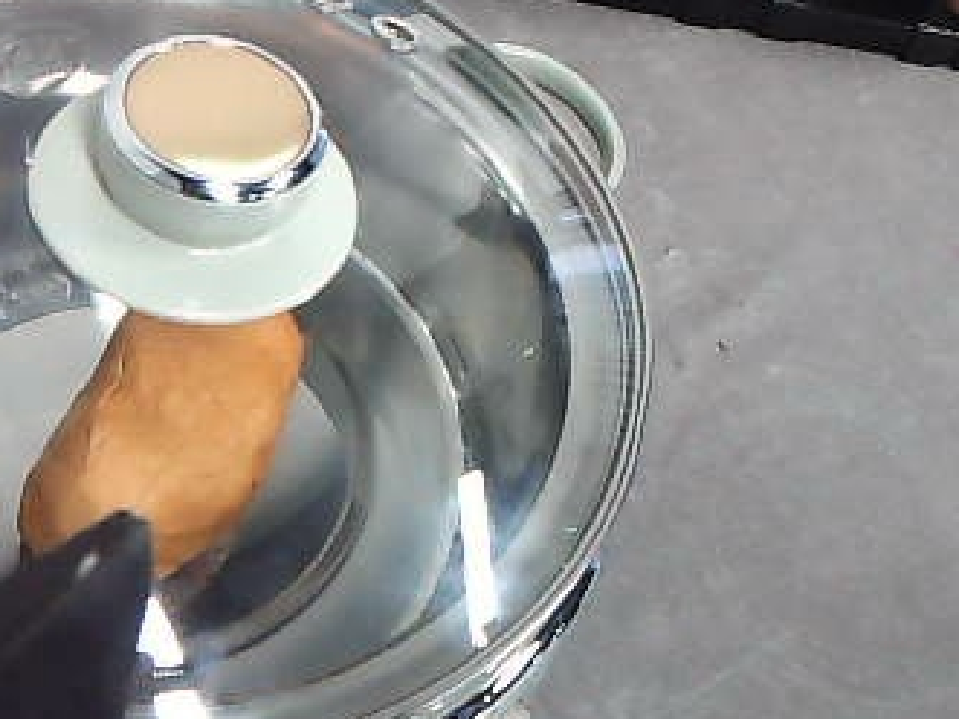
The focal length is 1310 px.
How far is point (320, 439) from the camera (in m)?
0.433
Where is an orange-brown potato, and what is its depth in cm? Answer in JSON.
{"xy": [169, 433], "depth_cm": 33.0}
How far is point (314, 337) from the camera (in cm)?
44.3
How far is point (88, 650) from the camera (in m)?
0.109
